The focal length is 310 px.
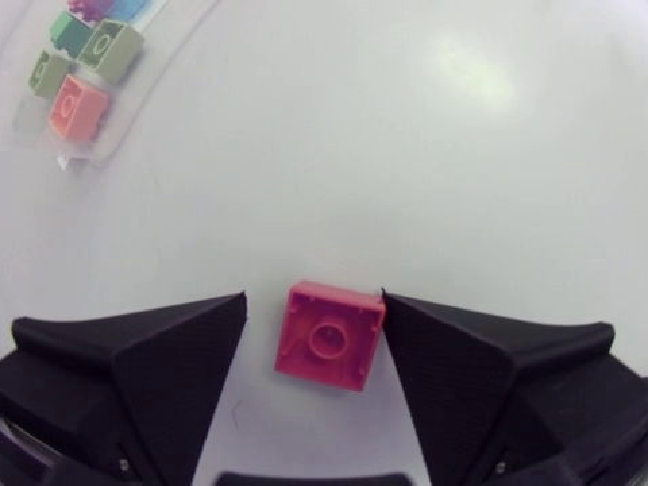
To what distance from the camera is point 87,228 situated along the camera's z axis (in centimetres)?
13.6

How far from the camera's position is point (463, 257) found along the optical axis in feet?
0.361

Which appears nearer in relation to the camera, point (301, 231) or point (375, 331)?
point (375, 331)

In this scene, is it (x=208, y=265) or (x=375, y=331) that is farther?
(x=208, y=265)

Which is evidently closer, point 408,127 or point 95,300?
point 408,127

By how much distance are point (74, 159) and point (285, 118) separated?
0.457ft

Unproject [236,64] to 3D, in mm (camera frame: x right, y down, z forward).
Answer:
(-40, -83, 121)

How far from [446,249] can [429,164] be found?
0.109 ft

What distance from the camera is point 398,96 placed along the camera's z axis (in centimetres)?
11.1

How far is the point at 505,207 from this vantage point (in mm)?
107

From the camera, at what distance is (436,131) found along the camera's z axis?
11.0 cm

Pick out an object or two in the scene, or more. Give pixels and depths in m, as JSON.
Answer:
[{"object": "pink-red duplo brick", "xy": [328, 335], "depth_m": 0.101}]

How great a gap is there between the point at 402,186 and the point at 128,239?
131 millimetres

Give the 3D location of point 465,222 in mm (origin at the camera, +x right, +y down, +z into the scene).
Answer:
(55, -7, 110)

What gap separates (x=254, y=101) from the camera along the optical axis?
12.0cm

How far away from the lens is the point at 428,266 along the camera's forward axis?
0.112 m

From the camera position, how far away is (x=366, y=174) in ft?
0.376

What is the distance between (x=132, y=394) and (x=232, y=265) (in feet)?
0.269
